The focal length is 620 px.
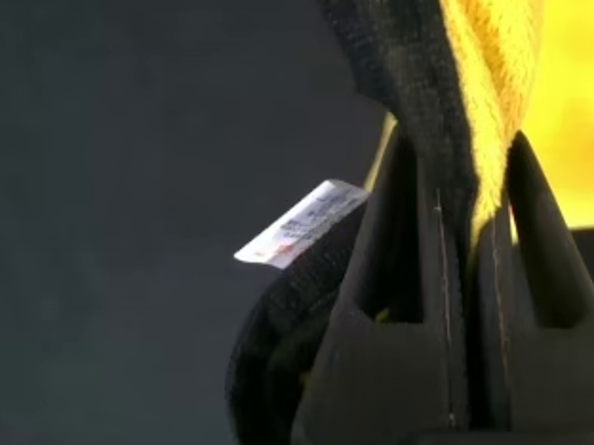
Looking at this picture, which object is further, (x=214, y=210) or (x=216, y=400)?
(x=216, y=400)

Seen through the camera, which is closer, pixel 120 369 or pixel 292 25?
pixel 292 25

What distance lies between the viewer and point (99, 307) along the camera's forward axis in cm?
28.8

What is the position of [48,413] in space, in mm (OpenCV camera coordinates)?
(-115, 91, 318)

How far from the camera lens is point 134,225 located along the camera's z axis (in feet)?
0.88

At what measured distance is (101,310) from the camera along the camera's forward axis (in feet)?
0.95

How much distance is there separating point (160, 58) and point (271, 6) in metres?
0.05

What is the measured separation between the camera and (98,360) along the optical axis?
30.0 cm

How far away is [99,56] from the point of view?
0.802ft

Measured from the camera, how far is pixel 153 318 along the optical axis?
0.28 m

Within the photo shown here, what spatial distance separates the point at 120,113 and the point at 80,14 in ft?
0.13

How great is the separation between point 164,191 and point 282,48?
77 millimetres

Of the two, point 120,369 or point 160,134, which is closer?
point 160,134

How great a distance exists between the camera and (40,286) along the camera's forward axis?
0.29 metres

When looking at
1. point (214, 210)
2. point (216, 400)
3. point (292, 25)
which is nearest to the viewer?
point (292, 25)

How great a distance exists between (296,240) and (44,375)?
143mm

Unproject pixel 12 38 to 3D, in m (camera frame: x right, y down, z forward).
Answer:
(-0.107, -0.070, 0.250)

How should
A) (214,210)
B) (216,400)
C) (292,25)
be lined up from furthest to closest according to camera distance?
1. (216,400)
2. (214,210)
3. (292,25)

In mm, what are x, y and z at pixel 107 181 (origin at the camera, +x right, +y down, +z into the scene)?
(-75, -17, 264)

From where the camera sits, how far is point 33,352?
1.004 ft

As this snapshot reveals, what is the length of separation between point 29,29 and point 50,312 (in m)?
0.12

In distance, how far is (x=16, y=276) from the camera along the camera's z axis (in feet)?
0.96
